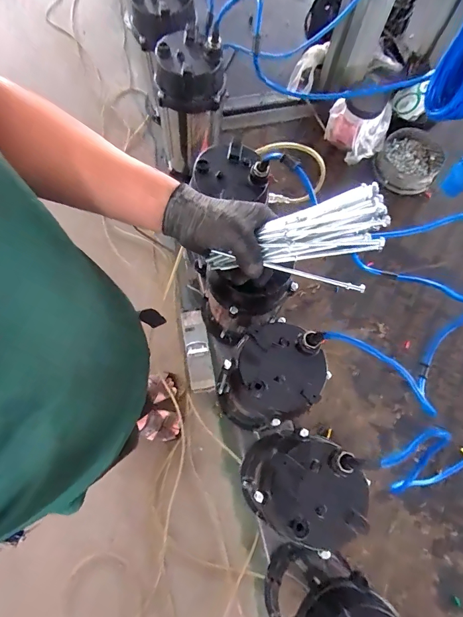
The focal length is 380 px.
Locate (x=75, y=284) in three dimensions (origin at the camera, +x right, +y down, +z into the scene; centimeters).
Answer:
(-14.6, -2.3, 35.1)

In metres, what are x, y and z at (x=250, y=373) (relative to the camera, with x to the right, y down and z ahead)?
(0.023, 0.080, 0.462)

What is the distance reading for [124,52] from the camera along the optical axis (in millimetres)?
1983

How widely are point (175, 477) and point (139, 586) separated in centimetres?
36.5

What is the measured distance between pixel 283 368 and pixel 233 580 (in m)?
1.168

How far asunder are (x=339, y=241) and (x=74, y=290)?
0.277 meters

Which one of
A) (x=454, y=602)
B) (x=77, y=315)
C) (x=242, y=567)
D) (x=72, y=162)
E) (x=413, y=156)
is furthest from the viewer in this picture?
(x=242, y=567)

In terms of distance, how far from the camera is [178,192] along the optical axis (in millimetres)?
428

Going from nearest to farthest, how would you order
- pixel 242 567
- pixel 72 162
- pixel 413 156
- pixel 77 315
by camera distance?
pixel 77 315 < pixel 72 162 < pixel 413 156 < pixel 242 567

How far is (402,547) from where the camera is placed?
2.075 feet

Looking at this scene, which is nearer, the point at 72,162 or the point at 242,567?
the point at 72,162

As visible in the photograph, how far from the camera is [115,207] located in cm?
43.8

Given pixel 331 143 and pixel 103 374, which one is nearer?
pixel 103 374

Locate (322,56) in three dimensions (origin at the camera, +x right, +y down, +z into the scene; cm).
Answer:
(21.2, -59.0, 87.9)

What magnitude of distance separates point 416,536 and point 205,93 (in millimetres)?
839

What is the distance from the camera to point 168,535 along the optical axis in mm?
1317

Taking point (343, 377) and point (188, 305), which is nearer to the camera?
point (343, 377)

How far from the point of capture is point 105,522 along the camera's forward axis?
53.17 inches

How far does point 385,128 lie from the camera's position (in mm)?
834

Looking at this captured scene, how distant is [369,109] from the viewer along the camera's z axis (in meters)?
0.790

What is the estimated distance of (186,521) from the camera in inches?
52.14

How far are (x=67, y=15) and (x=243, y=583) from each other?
9.018 feet

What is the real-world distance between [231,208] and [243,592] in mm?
1366
